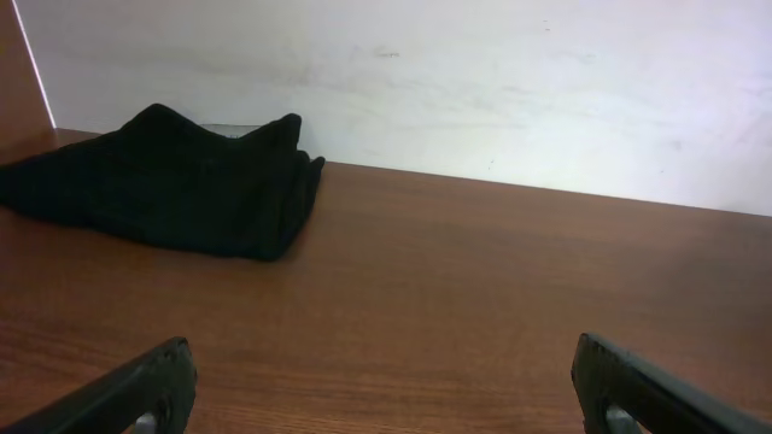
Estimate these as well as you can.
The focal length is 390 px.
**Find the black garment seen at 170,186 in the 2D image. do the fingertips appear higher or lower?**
lower

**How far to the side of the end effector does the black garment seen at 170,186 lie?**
left 25.2 cm

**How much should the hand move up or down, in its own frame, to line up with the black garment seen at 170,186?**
down 9.3 cm

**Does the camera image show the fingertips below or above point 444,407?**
above

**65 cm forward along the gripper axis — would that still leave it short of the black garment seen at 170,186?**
nope

